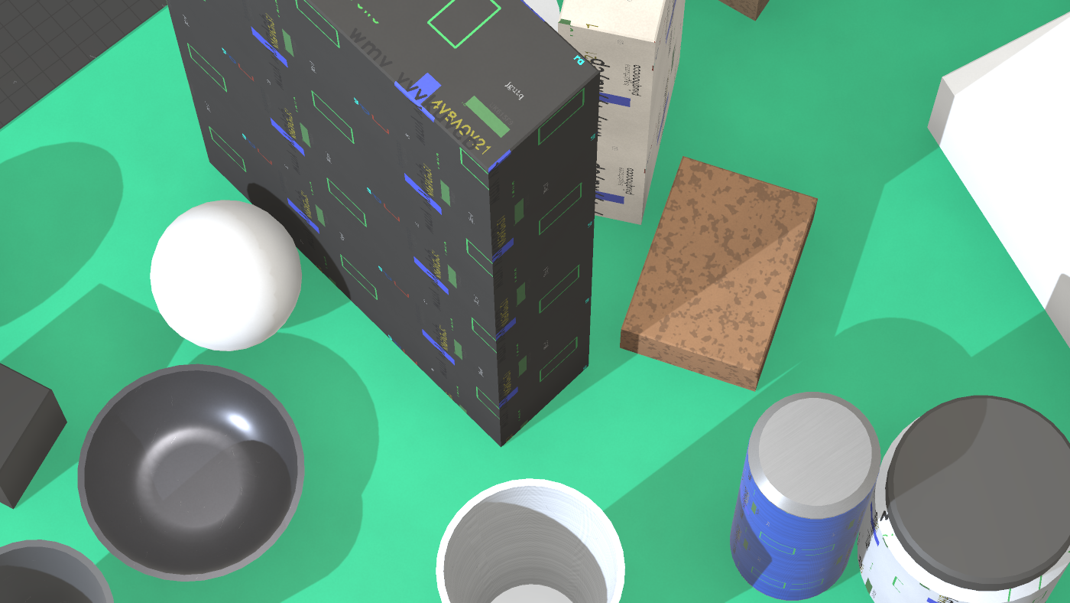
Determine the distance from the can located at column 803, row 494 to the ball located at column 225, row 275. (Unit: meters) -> Roughly 0.28 m
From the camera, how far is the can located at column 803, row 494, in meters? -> Roughly 1.18 m
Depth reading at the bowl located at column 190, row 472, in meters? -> Roughly 1.32 m
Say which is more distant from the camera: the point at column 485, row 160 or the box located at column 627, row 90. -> The box located at column 627, row 90
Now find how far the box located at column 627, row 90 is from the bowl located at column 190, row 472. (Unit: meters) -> Roughly 0.27 m
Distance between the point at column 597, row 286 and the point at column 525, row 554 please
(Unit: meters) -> Roughly 0.15 m
